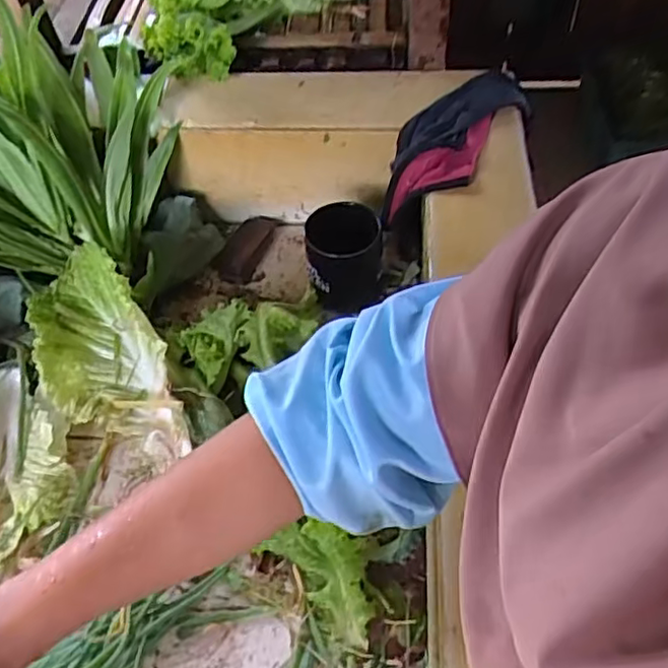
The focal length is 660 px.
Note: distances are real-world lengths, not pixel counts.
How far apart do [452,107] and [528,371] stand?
46.8cm

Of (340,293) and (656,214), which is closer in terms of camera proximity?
(656,214)

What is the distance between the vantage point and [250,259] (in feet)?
2.508

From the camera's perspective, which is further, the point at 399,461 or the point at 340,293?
the point at 340,293

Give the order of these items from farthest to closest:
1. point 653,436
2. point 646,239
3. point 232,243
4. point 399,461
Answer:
point 232,243
point 399,461
point 646,239
point 653,436

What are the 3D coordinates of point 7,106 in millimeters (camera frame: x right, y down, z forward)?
(-314, -219, 633)

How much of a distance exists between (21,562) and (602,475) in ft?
1.697

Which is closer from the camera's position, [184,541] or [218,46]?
[184,541]

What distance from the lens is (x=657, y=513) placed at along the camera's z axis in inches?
7.92

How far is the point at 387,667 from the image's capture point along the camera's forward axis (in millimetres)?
498

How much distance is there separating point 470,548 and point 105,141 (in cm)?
59.9

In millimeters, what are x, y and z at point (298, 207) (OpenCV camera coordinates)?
(-42, -151, 787)

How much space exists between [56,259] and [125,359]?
0.140 metres

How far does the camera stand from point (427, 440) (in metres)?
0.343

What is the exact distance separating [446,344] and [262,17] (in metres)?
0.619

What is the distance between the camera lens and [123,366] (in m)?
0.670

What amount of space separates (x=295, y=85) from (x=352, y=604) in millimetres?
538

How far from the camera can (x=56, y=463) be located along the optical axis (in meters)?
0.606

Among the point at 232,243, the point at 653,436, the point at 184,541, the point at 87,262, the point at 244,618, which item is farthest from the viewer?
the point at 232,243

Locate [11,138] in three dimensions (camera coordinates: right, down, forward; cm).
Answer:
(-32.4, -19.6, 66.1)

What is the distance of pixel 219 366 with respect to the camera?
0.643 m

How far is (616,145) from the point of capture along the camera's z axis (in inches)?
66.84

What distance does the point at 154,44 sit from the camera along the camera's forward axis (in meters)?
0.739
